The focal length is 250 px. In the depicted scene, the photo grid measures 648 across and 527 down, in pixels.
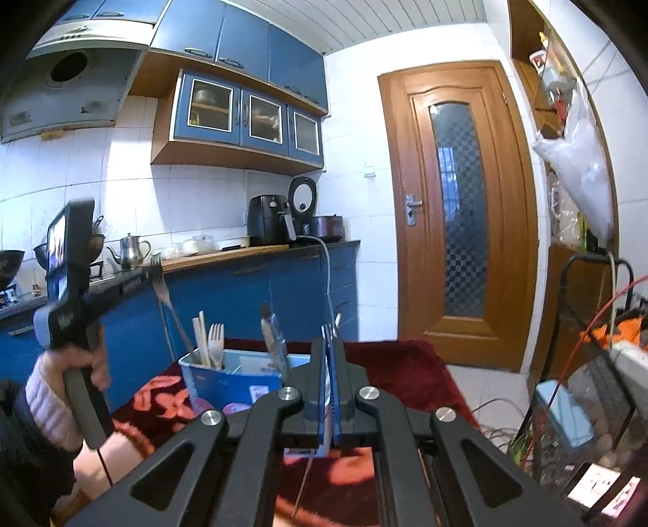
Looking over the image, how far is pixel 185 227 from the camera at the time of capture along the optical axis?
1.157m

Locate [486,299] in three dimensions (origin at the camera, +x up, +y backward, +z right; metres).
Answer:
(-0.104, -1.199, 0.920)

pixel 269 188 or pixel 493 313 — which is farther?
pixel 269 188

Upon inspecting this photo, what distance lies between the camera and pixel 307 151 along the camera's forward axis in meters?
1.466

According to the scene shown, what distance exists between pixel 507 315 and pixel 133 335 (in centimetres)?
171.0

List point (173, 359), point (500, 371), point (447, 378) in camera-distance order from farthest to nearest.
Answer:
1. point (500, 371)
2. point (173, 359)
3. point (447, 378)

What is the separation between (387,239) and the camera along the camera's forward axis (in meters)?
1.498

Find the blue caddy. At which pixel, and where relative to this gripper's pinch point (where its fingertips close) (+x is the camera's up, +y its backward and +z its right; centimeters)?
(231, 377), offset (-6.7, -11.1, -10.1)

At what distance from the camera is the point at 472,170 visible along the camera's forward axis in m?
1.101

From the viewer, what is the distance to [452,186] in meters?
1.188

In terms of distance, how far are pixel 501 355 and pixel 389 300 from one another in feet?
2.692

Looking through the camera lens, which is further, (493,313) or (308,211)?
(308,211)

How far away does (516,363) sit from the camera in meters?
1.114

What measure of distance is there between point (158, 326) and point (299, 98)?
4.791ft

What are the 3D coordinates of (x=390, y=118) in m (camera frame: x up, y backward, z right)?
(1.013, -1.272, 0.409)

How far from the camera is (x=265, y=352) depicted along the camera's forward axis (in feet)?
1.771

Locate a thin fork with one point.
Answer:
(331, 326)

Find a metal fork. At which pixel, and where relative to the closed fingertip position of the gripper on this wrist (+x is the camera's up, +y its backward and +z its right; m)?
(162, 290), offset (0.025, -0.136, -0.206)

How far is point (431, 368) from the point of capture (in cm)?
40.2

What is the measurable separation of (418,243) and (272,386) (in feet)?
4.329
